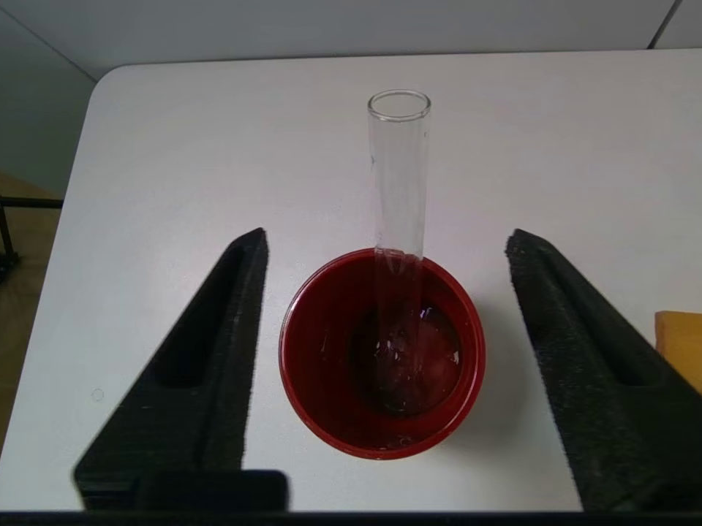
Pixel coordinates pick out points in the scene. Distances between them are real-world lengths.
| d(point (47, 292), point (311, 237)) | 20 cm |
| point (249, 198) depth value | 32 cm |
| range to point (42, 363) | 33 cm |
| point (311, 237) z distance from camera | 30 cm |
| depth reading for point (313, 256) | 30 cm |
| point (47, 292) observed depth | 34 cm |
